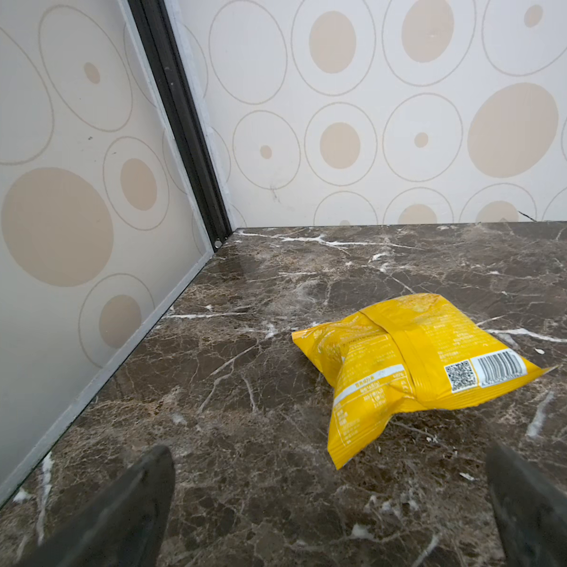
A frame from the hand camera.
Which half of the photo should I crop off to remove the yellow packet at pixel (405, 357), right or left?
right

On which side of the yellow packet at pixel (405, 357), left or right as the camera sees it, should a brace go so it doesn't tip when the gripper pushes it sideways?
right

